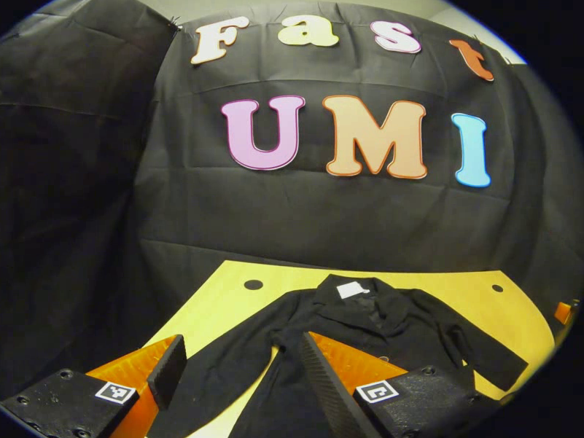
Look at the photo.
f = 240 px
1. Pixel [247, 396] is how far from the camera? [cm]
24.5
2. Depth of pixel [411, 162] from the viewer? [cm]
69.3
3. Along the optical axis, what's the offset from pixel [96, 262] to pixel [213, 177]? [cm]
29.8
